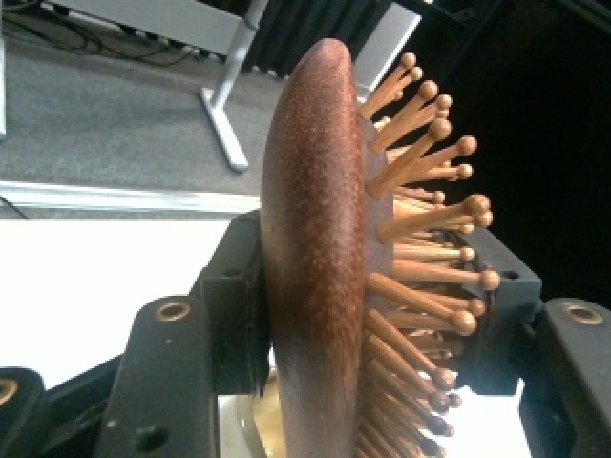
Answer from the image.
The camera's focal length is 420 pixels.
In camera coordinates, pixel [159, 161] has a depth of 1372 mm.
In camera coordinates, the wooden hairbrush near [329, 249] has a depth of 71 mm.
In camera coordinates, pixel [568, 189] has a depth of 1036 mm.
In camera coordinates, pixel [273, 52] has a depth of 2117 mm.
